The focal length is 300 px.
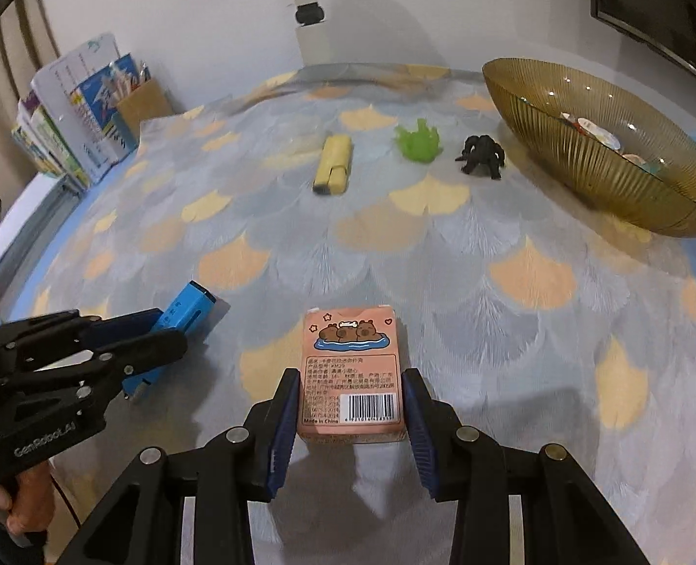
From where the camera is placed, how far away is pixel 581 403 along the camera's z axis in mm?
101

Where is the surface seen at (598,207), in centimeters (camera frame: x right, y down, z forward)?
(19.3, -6.1, 16.8)

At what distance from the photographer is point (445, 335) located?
138 mm

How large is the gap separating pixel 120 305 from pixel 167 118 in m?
0.416

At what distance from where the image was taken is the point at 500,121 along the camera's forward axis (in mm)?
259

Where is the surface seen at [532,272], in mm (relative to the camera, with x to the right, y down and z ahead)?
(105, -7, 148)

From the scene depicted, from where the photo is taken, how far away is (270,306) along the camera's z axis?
0.547 feet

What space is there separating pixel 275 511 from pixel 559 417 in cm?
13.3

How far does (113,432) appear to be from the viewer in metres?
0.129

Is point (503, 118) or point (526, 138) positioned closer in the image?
point (526, 138)

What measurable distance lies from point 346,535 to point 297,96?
1.379 feet

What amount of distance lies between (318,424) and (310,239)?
122 mm

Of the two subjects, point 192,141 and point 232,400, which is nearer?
point 232,400

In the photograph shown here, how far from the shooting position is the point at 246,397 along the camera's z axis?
136mm

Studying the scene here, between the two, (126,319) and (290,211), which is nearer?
(126,319)

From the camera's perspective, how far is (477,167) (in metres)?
0.211

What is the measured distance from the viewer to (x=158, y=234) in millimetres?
238
